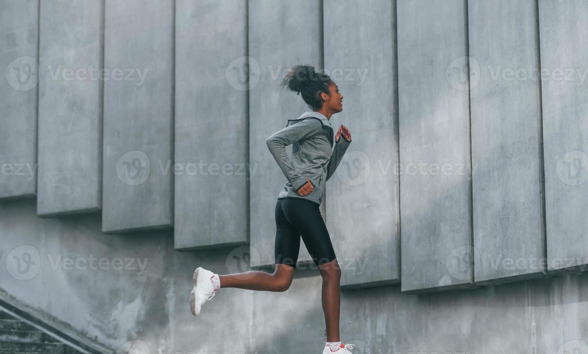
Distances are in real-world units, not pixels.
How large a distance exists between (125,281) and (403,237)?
4.23m

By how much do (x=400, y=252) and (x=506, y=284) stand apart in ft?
4.04

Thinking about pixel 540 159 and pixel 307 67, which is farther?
pixel 540 159

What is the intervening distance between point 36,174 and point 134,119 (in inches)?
76.6

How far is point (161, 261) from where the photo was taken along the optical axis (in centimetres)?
1119

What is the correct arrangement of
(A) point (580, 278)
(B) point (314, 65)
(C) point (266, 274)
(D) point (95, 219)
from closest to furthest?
(C) point (266, 274) < (A) point (580, 278) < (B) point (314, 65) < (D) point (95, 219)

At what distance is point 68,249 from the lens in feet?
39.6

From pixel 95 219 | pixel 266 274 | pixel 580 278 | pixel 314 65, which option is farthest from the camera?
pixel 95 219

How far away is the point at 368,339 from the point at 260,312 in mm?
1519

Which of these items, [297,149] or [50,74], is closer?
[297,149]

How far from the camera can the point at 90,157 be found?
1145cm

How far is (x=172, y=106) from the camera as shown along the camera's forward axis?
11.0 metres

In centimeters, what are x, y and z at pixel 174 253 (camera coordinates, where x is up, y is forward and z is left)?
(-100, 1110, 156)

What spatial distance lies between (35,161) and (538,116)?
725 centimetres

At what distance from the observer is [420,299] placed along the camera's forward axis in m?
9.17

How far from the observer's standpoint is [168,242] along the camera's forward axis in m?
11.2

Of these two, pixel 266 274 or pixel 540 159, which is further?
pixel 540 159

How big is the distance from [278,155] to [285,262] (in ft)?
2.44

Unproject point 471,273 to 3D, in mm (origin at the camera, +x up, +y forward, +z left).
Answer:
(-959, 8413, -1756)

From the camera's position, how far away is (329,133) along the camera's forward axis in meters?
5.89

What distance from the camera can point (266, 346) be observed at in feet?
33.4

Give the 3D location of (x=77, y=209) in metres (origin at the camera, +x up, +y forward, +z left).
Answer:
(-0.44, 11.51, 2.92)

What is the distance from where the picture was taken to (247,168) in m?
10.3
